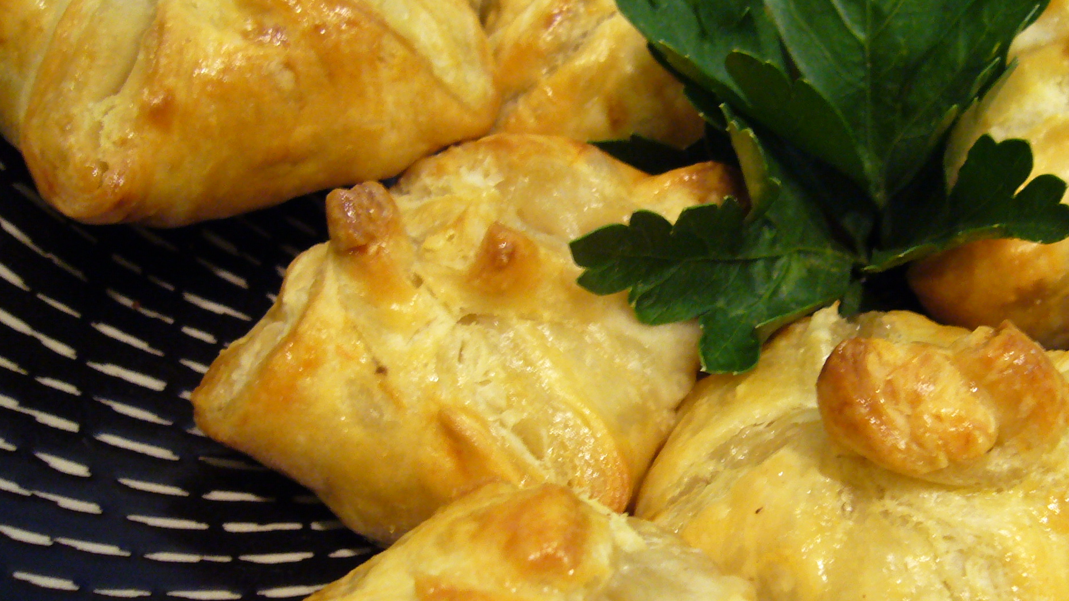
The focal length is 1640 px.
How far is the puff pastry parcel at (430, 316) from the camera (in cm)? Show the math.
Edges: (202, 380), (696, 380)
True size ≈ 6.5 cm
Apparent size = 696 - 202 = 494 px
Depth = focal length * true size / apparent size = 1640 * 6.5 / 494 = 21.6 cm
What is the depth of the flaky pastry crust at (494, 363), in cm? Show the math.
Edges: (205, 373), (698, 370)
True size ≈ 6.5 cm
Apparent size = sqrt((698 - 205)^2 + (373 - 370)^2) = 493 px
Depth = focal length * true size / apparent size = 1640 * 6.5 / 493 = 21.6 cm
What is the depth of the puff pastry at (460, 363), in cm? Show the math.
Edges: (199, 383), (695, 383)
True size ≈ 6.5 cm
Apparent size = 695 - 199 = 496 px
Depth = focal length * true size / apparent size = 1640 * 6.5 / 496 = 21.5 cm
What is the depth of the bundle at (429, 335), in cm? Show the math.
Edges: (202, 380), (696, 376)
True size ≈ 6.5 cm
Apparent size = sqrt((696 - 202)^2 + (380 - 376)^2) = 494 px
Depth = focal length * true size / apparent size = 1640 * 6.5 / 494 = 21.6 cm
